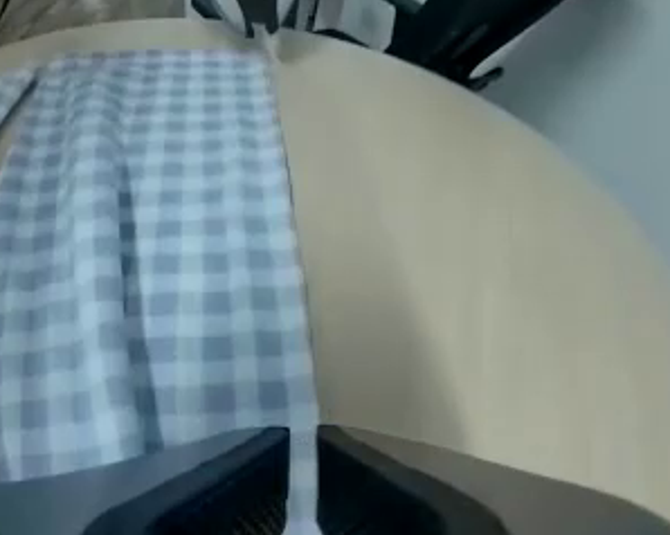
range to the surface at (583, 91) - 56 centimeters.
range to the surface at (5, 394) - 10 centimeters.
range to the surface at (198, 320) - 14 centimeters.
